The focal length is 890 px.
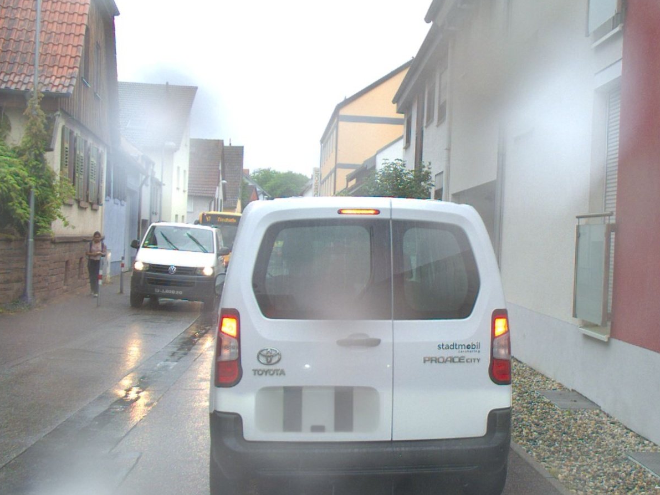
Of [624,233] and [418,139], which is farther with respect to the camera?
[418,139]

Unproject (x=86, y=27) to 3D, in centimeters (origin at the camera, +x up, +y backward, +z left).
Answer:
(469, -2062, 543)

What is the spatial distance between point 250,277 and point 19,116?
15.8 metres

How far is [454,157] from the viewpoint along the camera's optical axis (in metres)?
19.4

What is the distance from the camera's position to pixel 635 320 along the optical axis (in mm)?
7879

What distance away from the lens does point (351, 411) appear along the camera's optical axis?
487 centimetres

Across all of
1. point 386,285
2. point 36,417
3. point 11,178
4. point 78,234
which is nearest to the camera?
point 386,285

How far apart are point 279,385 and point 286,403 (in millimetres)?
103

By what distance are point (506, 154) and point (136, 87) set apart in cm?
4942

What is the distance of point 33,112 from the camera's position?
18.0 meters

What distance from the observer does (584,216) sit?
30.7ft

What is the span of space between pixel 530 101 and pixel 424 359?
8.88 meters

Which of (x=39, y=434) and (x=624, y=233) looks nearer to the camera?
(x=39, y=434)

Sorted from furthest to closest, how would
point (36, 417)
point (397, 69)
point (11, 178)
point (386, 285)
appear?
point (397, 69) > point (11, 178) > point (36, 417) > point (386, 285)

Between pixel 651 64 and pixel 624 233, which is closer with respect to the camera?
pixel 651 64

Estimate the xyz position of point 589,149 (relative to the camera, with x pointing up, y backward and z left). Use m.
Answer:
(1.01, -9.46, -2.80)

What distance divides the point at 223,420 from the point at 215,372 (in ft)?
0.96

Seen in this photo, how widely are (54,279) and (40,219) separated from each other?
1.90 m

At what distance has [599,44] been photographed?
9.05m

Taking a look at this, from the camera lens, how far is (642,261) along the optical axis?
7750 millimetres

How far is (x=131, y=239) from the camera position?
42.2m

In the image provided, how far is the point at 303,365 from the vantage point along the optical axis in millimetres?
4893

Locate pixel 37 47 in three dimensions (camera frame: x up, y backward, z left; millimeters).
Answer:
(3695, -17942, 5650)
